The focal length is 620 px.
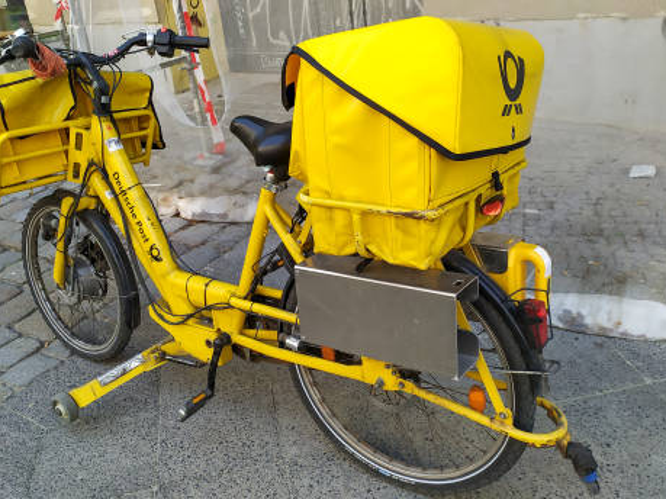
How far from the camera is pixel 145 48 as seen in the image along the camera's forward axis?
9.41ft

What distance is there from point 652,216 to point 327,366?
276 centimetres

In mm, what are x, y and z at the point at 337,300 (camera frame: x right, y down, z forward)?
(13, 170, 2058)

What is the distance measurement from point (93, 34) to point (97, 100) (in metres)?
4.77

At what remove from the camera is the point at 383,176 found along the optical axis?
1.84 metres

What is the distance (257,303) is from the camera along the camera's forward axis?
2523mm

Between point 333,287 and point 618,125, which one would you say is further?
point 618,125

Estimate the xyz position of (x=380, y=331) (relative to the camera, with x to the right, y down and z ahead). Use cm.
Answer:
(15, 26, 202)

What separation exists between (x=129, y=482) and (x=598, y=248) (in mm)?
2861

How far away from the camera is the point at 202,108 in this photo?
6.17m

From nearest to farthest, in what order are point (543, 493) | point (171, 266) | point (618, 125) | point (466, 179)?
point (466, 179) → point (543, 493) → point (171, 266) → point (618, 125)

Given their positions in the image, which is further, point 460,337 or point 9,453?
point 9,453

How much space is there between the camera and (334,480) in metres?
2.50

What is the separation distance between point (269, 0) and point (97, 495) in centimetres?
510

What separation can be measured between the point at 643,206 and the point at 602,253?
770 mm

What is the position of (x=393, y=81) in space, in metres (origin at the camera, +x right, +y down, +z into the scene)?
(0.17, -0.46, 1.73)

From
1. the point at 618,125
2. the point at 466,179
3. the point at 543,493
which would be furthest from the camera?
the point at 618,125

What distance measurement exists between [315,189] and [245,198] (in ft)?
10.1

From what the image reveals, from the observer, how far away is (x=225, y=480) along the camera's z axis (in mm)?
2529

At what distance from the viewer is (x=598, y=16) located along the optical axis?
5284 mm

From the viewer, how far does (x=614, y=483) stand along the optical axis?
238cm

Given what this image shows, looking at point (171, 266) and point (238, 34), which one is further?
point (238, 34)

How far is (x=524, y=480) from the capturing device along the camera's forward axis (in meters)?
2.41
